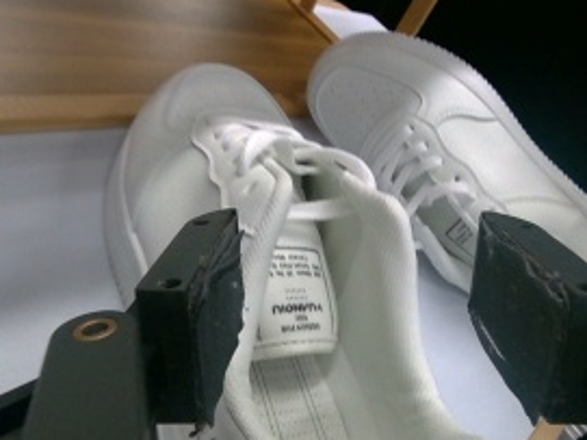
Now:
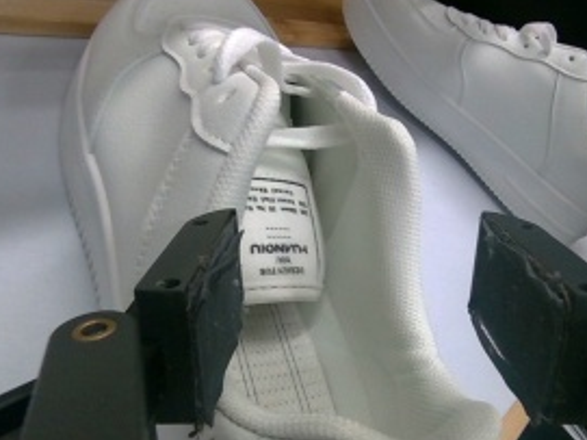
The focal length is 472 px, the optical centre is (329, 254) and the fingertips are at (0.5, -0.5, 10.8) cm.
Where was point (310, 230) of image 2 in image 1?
[324, 291]
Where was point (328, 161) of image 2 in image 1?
[336, 231]
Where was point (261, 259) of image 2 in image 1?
[281, 317]
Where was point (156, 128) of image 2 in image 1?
[190, 210]
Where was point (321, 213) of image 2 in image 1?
[333, 276]
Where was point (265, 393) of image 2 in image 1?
[290, 437]
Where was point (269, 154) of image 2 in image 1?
[287, 226]
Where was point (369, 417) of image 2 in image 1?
out of view
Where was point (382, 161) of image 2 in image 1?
[381, 229]
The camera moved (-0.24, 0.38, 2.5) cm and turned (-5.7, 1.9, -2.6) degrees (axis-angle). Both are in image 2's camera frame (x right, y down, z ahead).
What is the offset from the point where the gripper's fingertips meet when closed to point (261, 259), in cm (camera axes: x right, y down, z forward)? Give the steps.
In image 1: (281, 317)
Lens distortion: small
Corrected for the turn = (281, 317) rotated by (5.7, -1.9, 2.6) degrees = (264, 267)
Parallax in y = 267 - 259 = 8 px, too small to triangulate
Depth by eye ≈ 15.7 cm
Right of the camera = (x - centre x) · depth / focal length = (261 - 329) · 15.7 / 472 = -2.3 cm
Down from the camera = (y - centre y) · depth / focal length = (259 - 254) · 15.7 / 472 = 0.2 cm
Offset = (right, down, depth) - fingertips = (-2.3, 0.2, 15.7) - (0.5, -0.5, 10.8) = (-2.8, 0.7, 4.9) cm
Between the fingers? no
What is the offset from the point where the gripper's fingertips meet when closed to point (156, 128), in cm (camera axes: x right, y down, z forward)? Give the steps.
In image 1: (190, 210)
Lens distortion: small
Corrected for the turn = (190, 210) rotated by (5.7, -1.9, 2.6) degrees = (174, 154)
Parallax in y = 154 - 128 = 26 px
Pixels from centre = 154 - 254 = -100 px
Depth = (focal length · move down - pixels from centre · move ahead) / parallax = (472 · 0.38 - (-100) · 2.5) / 26 = (179.36 - (-250)) / 26 = 429.36 / 26 = 16.5 cm
Right of the camera = (x - centre x) · depth / focal length = (156 - 329) · 16.5 / 472 = -6.0 cm
Down from the camera = (y - centre y) · depth / focal length = (128 - 254) · 16.5 / 472 = -4.4 cm
Offset = (right, down, depth) - fingertips = (-6.0, -4.4, 16.5) - (0.5, -0.5, 10.8) = (-6.5, -3.9, 5.7) cm
Between the fingers? no
